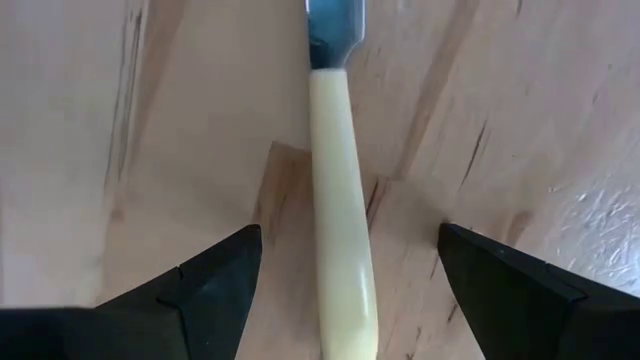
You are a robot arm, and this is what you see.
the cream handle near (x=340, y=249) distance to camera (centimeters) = 10
